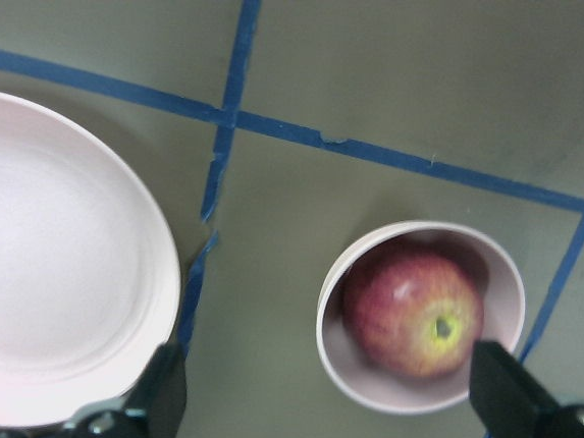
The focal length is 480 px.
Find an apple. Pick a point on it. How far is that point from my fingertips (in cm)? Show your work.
Where the fingertips would meet: at (325, 358), depth ≈ 15.9 cm
Apple: at (416, 314), depth ≈ 24.8 cm
Forward = object depth − fingertip depth = 24.8 − 15.9 = 8.9 cm
Right of the fingertips ≈ 5.3 cm
Down from the fingertips ≈ -0.1 cm
Total distance = √(forward² + right² + down²) = √(8.9² + 5.3² + (-0.1)²) = 10.4 cm
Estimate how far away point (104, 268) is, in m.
0.284
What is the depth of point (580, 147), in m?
0.299
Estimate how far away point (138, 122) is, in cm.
26.6
